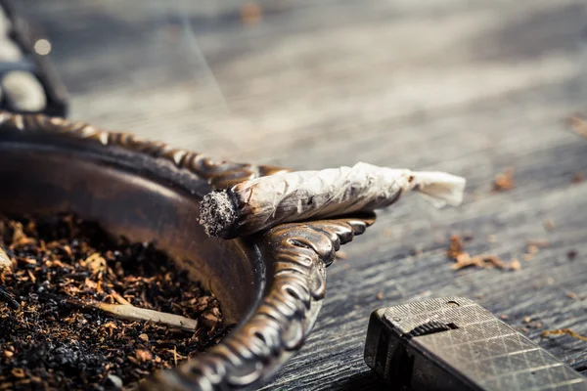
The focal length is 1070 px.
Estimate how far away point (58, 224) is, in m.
0.260
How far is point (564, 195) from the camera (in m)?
0.324
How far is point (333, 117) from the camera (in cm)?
38.1
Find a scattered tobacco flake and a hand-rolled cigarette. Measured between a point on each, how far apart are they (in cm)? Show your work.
Scattered tobacco flake: at (476, 259), depth ≈ 28.9 cm
Hand-rolled cigarette: at (319, 196), depth ≈ 22.8 cm
Gap across the image ≈ 4.7 cm
Depth gap = 28.9 - 22.8 = 6.1 cm
Distance = sqrt(gap across the image^2 + depth gap^2) = sqrt(4.7^2 + 6.1^2) = 7.7 cm
